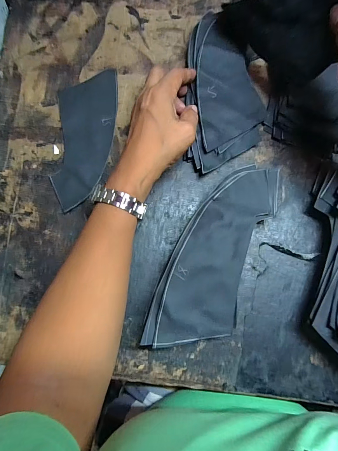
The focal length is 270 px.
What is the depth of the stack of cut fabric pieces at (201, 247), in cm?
27.8
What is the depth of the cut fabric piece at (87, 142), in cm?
31.8
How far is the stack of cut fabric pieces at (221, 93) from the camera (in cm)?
31.4
